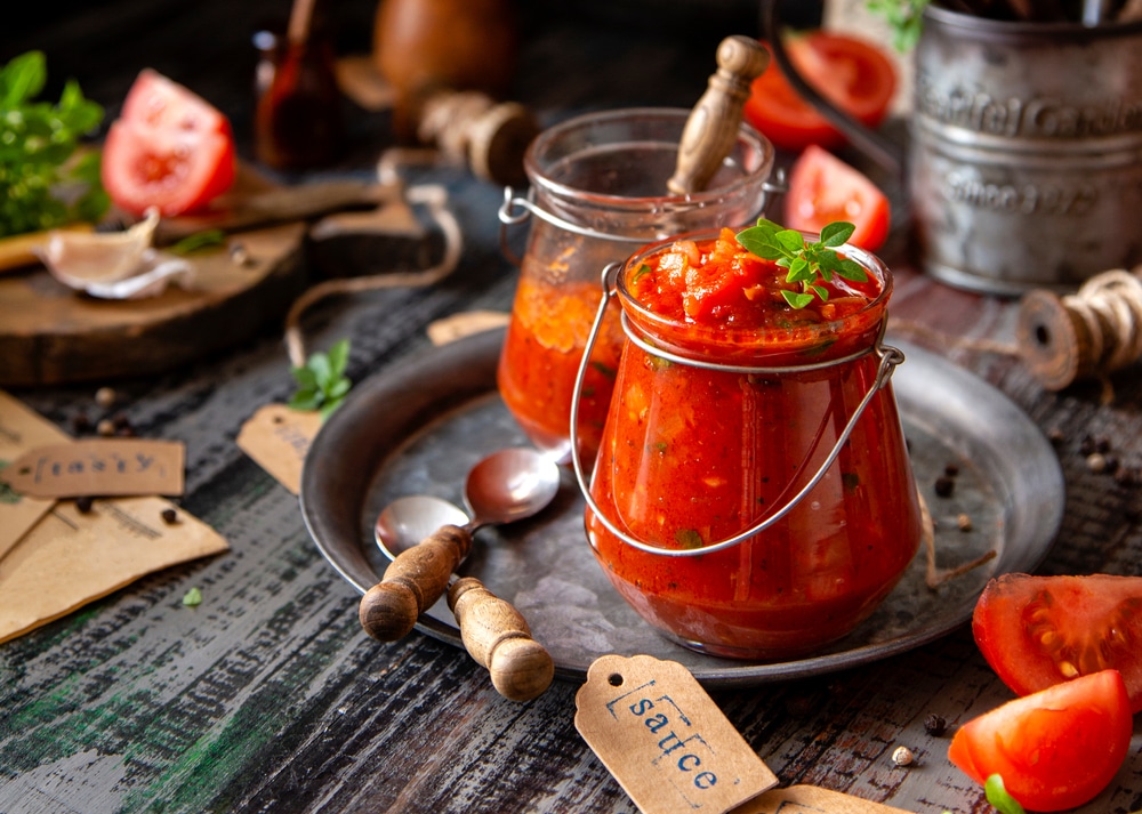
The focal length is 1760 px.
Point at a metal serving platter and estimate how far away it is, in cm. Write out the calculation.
Location: (559, 558)
Opposite edges: (302, 496), (1055, 524)
Span in the image = √((1055 − 302)² + (524 − 496)²) = 754 px
Real span ≈ 21.8 cm
Distance from the camera = focal length × real span ÷ span in the image = 1760 × 21.8 ÷ 754 = 50.9 cm
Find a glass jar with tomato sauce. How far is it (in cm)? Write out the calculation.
Location: (750, 452)
Opposite edges: (726, 230), (771, 658)
Span in the image = √((771 − 726)² + (658 − 230)²) = 430 px
Real span ≈ 10.4 cm
Distance from the camera = focal length × real span ÷ span in the image = 1760 × 10.4 ÷ 430 = 42.6 cm
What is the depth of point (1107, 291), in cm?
57.5
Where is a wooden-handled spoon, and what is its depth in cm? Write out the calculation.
Location: (445, 554)
Opposite edges: (482, 460), (500, 693)
Span in the image = √((500 − 482)² + (693 − 460)²) = 234 px
Real span ≈ 5.9 cm
Distance from the camera = focal length × real span ÷ span in the image = 1760 × 5.9 ÷ 234 = 44.4 cm
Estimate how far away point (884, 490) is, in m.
0.434
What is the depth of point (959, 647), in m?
0.458
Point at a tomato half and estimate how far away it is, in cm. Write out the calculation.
Location: (830, 79)
Opposite edges: (746, 119), (891, 61)
Span in the image = √((891 − 746)² + (119 − 61)²) = 156 px
Real span ≈ 6.8 cm
Distance from the camera = focal length × real span ÷ span in the image = 1760 × 6.8 ÷ 156 = 76.7 cm
